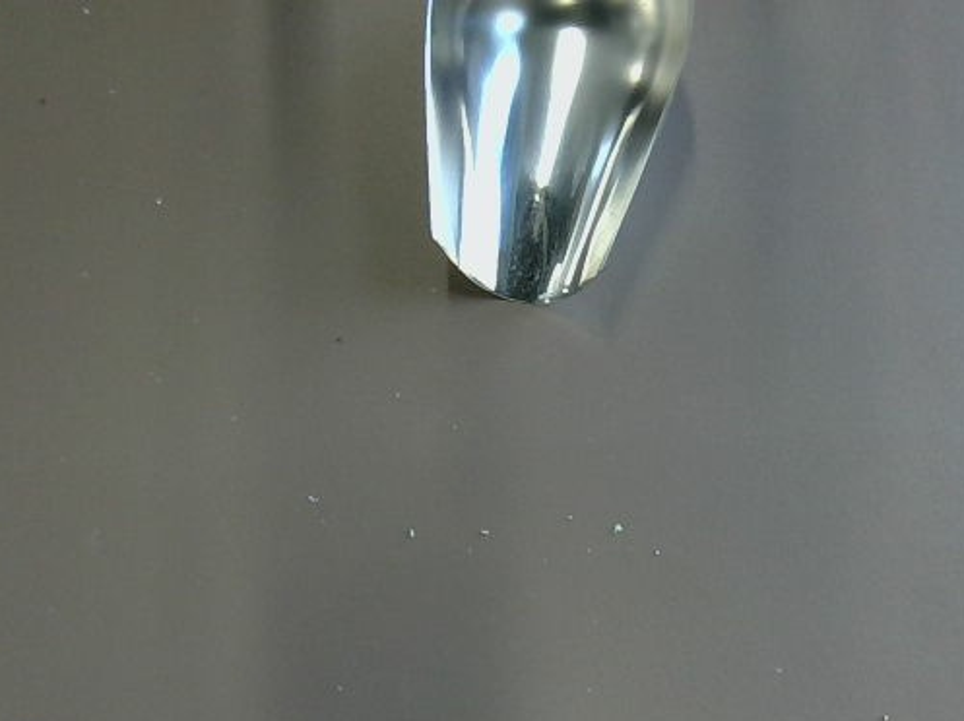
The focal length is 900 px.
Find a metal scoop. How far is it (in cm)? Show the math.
Location: (547, 92)
Opposite edges: (429, 151), (648, 151)
Apparent size = 648 − 429 = 219 px
Physical size ≈ 8.1 cm
Depth = focal length × physical size / apparent size = 900 × 8.1 / 219 = 33.3 cm
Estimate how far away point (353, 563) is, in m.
0.350
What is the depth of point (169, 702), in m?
0.350
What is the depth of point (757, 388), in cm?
34.4
